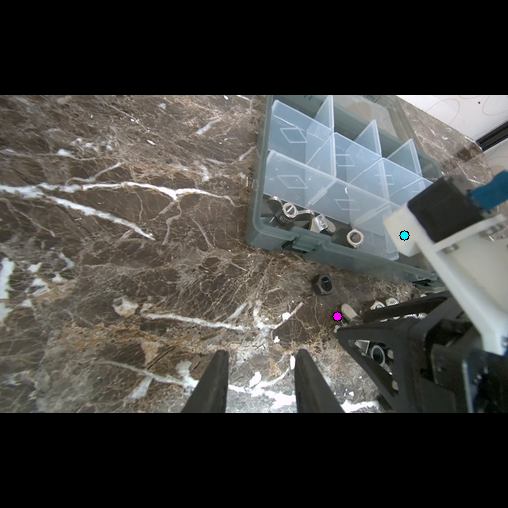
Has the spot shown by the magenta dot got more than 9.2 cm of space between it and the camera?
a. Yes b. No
a.
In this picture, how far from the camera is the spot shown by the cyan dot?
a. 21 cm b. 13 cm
b.
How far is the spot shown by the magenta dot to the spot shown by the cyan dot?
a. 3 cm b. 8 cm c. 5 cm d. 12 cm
d.
